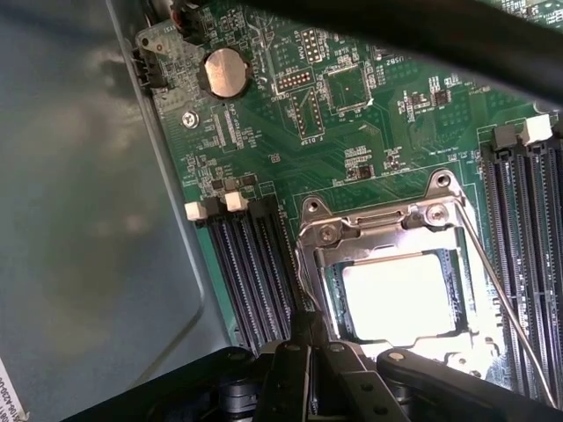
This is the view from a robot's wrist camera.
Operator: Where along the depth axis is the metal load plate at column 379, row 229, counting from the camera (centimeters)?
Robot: 14.9 cm
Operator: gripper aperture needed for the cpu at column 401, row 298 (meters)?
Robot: 0.042 m
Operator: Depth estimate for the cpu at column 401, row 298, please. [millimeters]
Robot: 153 mm
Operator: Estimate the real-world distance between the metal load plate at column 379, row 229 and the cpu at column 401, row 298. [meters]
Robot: 0.033 m
